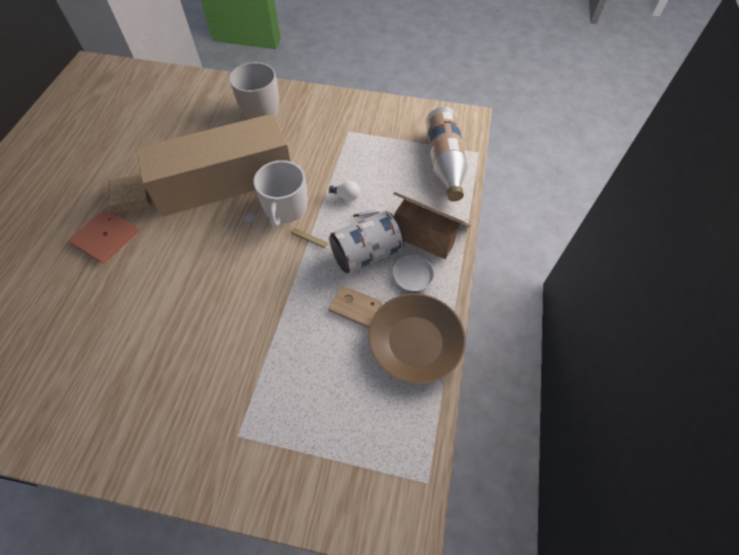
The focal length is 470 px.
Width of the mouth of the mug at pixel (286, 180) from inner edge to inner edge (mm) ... 83
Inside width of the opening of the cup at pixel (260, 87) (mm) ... 86
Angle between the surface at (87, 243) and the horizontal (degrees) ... 0
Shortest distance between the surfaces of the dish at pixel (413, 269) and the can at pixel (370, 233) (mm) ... 12
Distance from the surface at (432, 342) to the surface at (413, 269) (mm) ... 138
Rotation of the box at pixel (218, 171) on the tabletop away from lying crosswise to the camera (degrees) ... 21
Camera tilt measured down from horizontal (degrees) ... 59
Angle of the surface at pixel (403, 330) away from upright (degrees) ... 90
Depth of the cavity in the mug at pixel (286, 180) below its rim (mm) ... 69
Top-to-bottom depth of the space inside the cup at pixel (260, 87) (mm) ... 83
